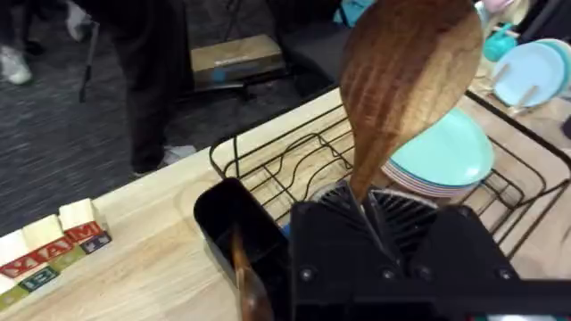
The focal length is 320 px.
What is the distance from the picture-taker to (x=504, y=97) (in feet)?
2.096

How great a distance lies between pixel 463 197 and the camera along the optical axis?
1.603 feet

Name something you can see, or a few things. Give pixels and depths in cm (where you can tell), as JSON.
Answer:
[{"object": "tall black utensil holder", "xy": [236, 226], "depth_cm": 33.9}, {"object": "broad reddish spoon", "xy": [405, 80]}]

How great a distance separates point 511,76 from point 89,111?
1.718 metres

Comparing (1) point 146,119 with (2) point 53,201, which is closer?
(1) point 146,119

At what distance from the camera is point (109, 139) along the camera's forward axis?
1525mm

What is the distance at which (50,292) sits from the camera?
13.55 inches

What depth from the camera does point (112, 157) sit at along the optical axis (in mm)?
1471

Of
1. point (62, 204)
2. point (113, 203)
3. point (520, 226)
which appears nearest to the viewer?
point (113, 203)

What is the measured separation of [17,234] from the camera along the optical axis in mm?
319

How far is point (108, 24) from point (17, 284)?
74.2cm

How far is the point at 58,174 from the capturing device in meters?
1.384

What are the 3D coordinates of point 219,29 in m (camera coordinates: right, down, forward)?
(-0.420, -0.893, 2.165)

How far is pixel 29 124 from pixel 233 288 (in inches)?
64.84

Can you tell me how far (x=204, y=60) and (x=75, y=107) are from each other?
687 mm

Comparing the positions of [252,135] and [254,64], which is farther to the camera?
[254,64]

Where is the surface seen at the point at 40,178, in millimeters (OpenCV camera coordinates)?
(-1016, 63, 1361)

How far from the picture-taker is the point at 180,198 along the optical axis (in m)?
0.432
